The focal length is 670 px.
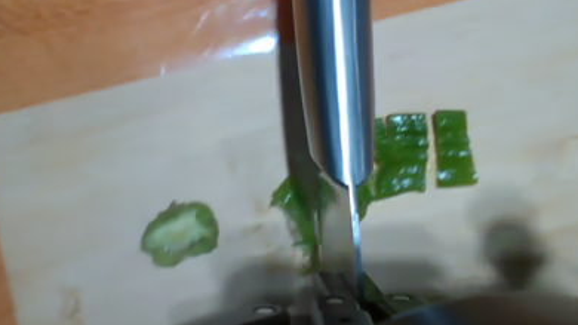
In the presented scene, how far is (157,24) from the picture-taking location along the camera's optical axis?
1.070ft

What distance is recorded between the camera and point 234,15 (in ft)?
1.08

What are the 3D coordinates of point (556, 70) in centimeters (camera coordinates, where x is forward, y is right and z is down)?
(32.1, 12.3, -4.3)

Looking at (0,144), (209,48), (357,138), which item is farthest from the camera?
(209,48)

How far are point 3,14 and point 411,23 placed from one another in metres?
0.20

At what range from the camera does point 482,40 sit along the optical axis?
1.049ft

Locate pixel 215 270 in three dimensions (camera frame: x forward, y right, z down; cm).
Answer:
(30.8, -3.4, 5.0)

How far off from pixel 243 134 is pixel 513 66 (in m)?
0.13

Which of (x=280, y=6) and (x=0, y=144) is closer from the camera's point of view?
(x=0, y=144)

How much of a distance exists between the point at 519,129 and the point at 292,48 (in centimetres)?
11.0

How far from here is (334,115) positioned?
189 millimetres

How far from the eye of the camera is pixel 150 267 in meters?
0.31

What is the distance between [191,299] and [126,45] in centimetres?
12.7

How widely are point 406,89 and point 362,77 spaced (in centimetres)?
13.0

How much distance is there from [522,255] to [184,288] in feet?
0.50

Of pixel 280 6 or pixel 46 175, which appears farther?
pixel 280 6

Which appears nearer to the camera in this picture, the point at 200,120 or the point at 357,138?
the point at 357,138

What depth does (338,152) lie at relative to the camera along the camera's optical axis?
0.19 meters

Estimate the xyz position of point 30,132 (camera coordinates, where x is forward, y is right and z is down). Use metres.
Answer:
(0.305, -0.121, -0.014)

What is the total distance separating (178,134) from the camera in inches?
12.16

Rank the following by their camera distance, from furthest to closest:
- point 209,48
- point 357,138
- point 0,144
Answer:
1. point 209,48
2. point 0,144
3. point 357,138

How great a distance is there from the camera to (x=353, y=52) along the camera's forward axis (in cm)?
18.8

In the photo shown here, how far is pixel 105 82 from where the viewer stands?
0.32 metres
